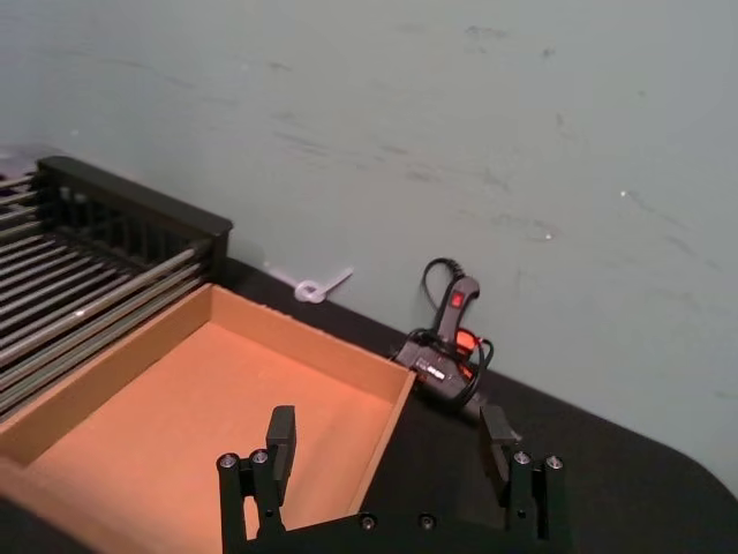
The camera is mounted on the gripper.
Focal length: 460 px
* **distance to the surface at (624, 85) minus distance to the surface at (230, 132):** -15 cm
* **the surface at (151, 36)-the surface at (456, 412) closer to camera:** the surface at (456, 412)
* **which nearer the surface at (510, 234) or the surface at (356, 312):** the surface at (510, 234)
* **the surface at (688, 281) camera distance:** 35 cm
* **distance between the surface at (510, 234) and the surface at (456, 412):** 16 cm
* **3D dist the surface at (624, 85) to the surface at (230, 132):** 35 cm
